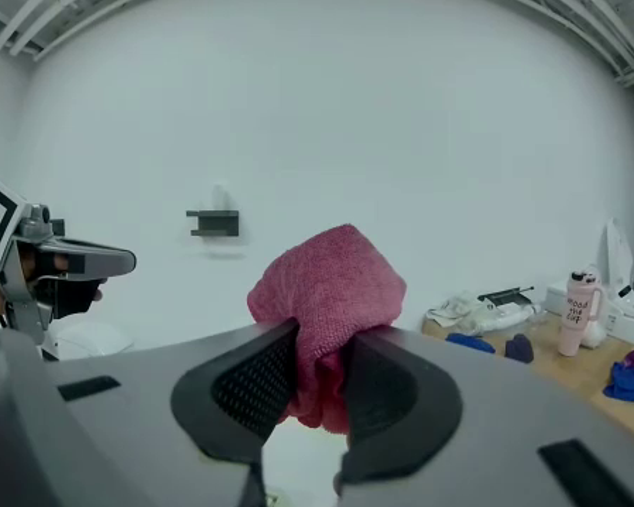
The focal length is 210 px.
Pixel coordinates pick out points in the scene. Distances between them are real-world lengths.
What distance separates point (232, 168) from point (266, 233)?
0.276m

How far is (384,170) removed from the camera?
2.349ft

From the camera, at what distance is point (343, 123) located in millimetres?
686

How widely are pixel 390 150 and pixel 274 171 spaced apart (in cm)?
43.6

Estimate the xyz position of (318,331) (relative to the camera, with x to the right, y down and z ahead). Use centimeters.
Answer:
(0.1, 3.4, 9.2)

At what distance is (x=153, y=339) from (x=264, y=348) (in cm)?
113.6

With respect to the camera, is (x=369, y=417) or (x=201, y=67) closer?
(x=369, y=417)

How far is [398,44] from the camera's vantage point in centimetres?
61.4

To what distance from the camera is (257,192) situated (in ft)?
2.421

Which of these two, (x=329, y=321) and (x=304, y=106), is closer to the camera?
(x=329, y=321)

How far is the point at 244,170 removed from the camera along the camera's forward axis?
0.723m

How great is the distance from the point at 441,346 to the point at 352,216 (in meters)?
0.700

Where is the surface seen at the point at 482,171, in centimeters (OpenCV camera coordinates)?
(68.9, -31.9, 70.7)

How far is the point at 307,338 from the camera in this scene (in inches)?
3.75

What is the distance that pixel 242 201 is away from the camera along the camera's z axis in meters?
0.744

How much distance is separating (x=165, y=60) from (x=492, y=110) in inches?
60.68

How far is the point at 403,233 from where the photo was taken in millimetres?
758

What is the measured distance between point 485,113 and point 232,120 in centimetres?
107.6

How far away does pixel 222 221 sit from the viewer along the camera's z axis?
0.713 m

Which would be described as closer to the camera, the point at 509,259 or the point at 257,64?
the point at 257,64

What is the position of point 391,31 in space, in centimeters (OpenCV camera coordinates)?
(32.9, -95.1, 60.2)
